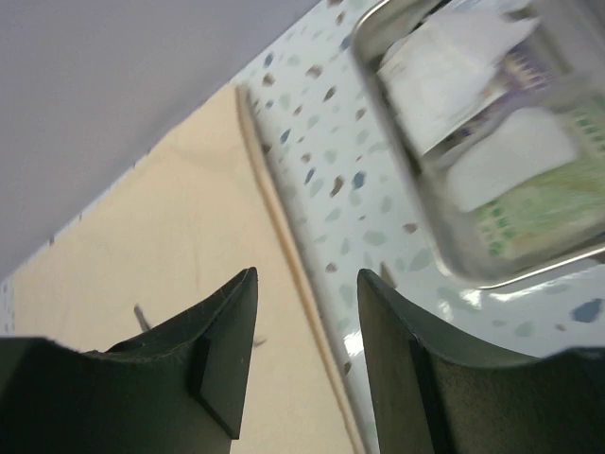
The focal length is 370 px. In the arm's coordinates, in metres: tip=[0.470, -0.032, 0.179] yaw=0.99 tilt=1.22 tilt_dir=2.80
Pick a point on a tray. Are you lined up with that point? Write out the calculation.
Tray: at (568, 42)
Going straight down, the gripper lands at: (426, 303)
Offset right in the picture ≈ 0.117 m
Offset up in the picture ≈ 0.174 m
Picture right, in the arm's axes = (cos(yaw), sin(yaw)) = (cos(0.99), sin(0.99)) = (0.549, 0.836)
Picture up, in the arm's axes = (-sin(yaw), cos(yaw)) = (-0.836, 0.549)
Move = offset right × picture right + offset up × picture up = 0.117 × (0.549, 0.836) + 0.174 × (-0.836, 0.549) = (-0.081, 0.193) m
Goal = tip + move = (0.470, -0.032) + (-0.081, 0.193) = (0.389, 0.161) m
Length of the move = √((-0.081)² + 0.193²) = 0.209 m
Lined up (within 0.02 m)? 0.209 ≥ 0.02, so no
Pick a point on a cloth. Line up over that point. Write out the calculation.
Cloth: at (194, 217)
Going straight down, the gripper lands at: (426, 303)
Offset right in the picture ≈ -0.258 m
Offset up in the picture ≈ 0.111 m
Picture right, in the arm's axes = (cos(yaw), sin(yaw)) = (cos(0.99), sin(0.99)) = (0.549, 0.836)
Picture up, in the arm's axes = (-sin(yaw), cos(yaw)) = (-0.836, 0.549)
Move = offset right × picture right + offset up × picture up = -0.258 × (0.549, 0.836) + 0.111 × (-0.836, 0.549) = (-0.234, -0.155) m
Goal = tip + move = (0.470, -0.032) + (-0.234, -0.155) = (0.236, -0.187) m
Length of the move = √((-0.234)² + (-0.155)²) = 0.281 m
Lined up before the move (within 0.02 m)? 0.281 ≥ 0.02, so no
